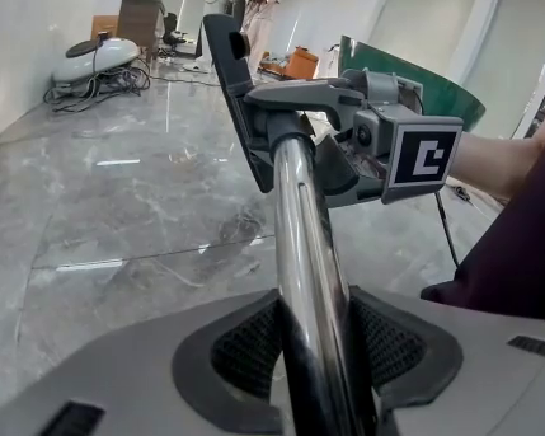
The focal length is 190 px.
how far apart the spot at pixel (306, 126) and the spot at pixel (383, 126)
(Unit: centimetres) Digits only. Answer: 7.6
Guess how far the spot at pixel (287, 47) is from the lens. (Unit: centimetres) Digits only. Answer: 373.7
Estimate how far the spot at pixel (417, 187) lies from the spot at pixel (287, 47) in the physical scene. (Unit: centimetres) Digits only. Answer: 553.2
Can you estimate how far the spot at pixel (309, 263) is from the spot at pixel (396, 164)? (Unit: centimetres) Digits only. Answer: 9.4
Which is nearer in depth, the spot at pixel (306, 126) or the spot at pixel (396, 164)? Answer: spot at pixel (396, 164)
